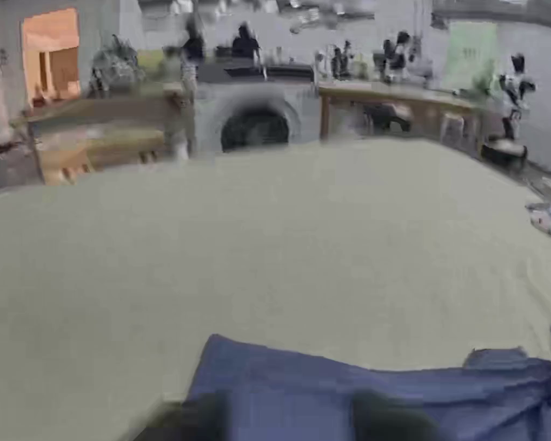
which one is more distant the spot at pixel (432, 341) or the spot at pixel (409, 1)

The spot at pixel (409, 1)

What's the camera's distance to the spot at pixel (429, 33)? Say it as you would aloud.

Five hundred fifty-seven centimetres

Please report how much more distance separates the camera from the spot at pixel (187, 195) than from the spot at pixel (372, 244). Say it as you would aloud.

Sixteen centimetres

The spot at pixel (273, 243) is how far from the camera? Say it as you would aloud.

Forty-nine centimetres

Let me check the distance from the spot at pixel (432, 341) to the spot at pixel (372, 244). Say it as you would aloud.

Twenty-one centimetres

